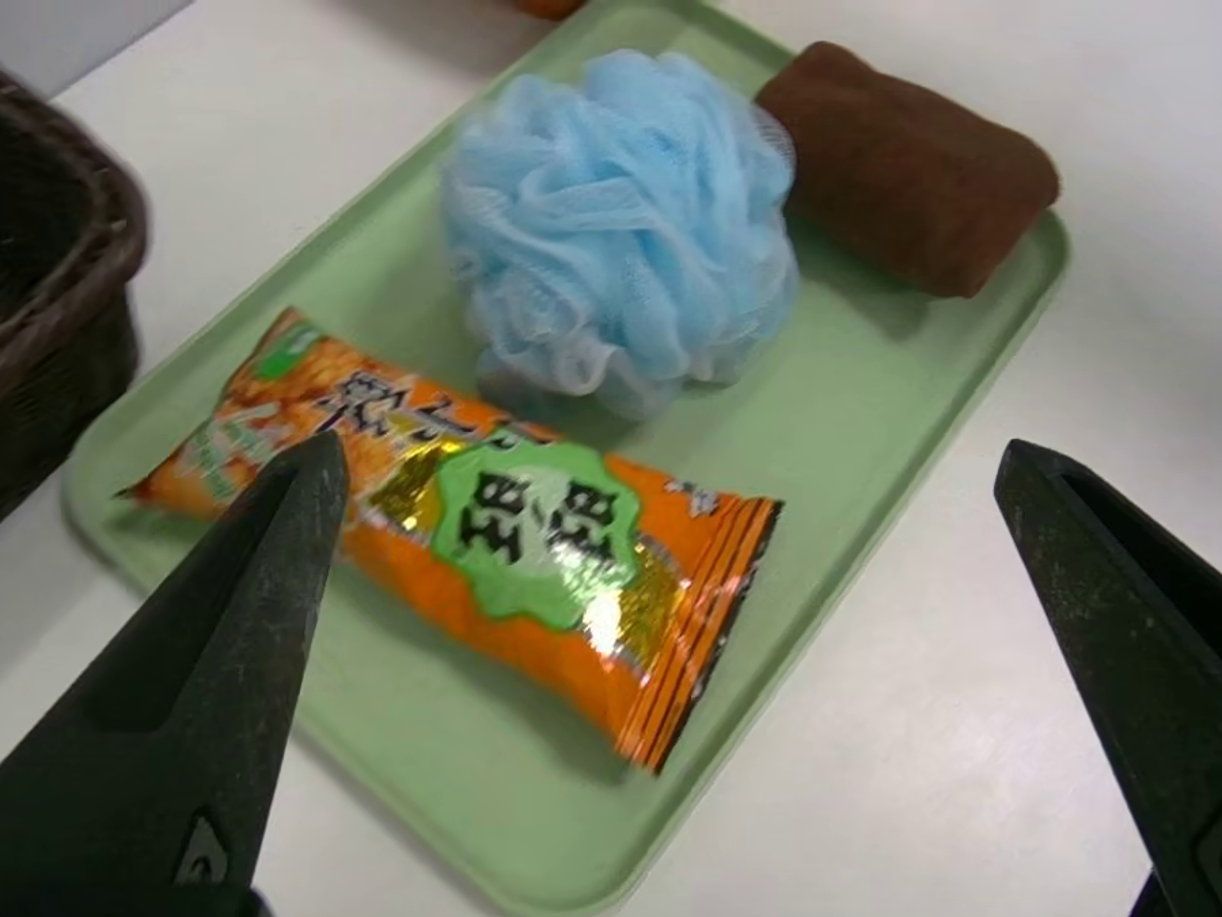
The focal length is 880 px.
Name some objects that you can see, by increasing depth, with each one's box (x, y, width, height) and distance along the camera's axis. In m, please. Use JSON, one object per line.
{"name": "blue mesh bath sponge", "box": [441, 50, 356, 370], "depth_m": 0.289}
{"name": "orange snack bag", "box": [126, 310, 656, 460], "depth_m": 0.293}
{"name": "brown rolled cloth", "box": [756, 42, 304, 254], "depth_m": 0.345}

